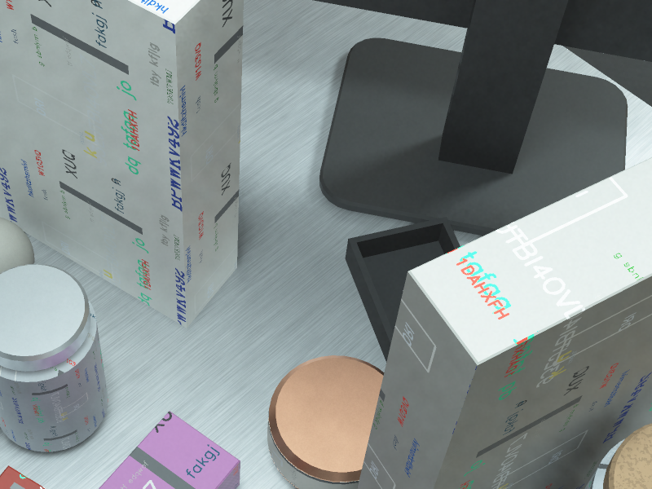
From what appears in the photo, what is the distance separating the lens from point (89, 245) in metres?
0.78

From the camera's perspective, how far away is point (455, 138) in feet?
2.80

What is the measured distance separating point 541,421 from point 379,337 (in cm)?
23.1

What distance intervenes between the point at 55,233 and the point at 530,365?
0.40 m

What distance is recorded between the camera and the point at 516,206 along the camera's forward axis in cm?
85.6

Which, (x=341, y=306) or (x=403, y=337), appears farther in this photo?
(x=341, y=306)

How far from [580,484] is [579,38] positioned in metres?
0.29

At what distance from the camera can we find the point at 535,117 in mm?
907

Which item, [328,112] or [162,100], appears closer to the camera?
[162,100]

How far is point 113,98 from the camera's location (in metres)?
0.64

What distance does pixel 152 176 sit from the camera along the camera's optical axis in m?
0.68

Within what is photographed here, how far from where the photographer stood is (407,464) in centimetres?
57.4

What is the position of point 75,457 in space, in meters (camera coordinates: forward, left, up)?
(0.731, 0.153, -0.130)

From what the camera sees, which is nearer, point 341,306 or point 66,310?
point 66,310

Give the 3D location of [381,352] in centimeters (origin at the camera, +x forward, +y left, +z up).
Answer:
(79.0, -3.7, -7.1)

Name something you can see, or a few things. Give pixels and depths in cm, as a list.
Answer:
- monitor (486, 113): 82.8 cm
- can (323, 421): 71.8 cm

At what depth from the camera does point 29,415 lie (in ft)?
2.25

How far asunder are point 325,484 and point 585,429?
0.539 ft
